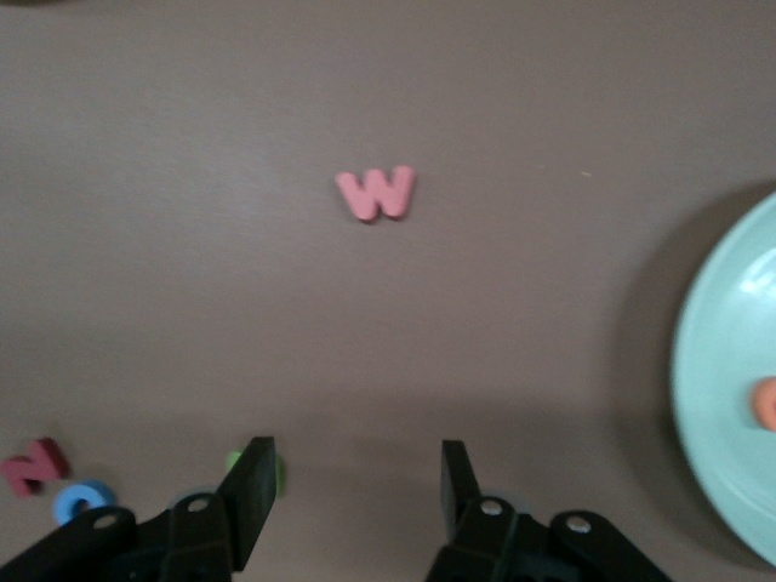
**Give the lateral move that would center the gripper on the blue plate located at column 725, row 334. (in cm) No need to be exact. Digits only. Use signs: + is left.**
-17

**How far ahead of the fingertips is the blue plate, measured along the gripper's pointing direction (cm)? No need to be exact. Digits only.**
6

**Up-down offset from the TCP line to the blue plate, per the wrist camera (cm)? No need to be exact. Digits only. Use signs: + is down.**
-3

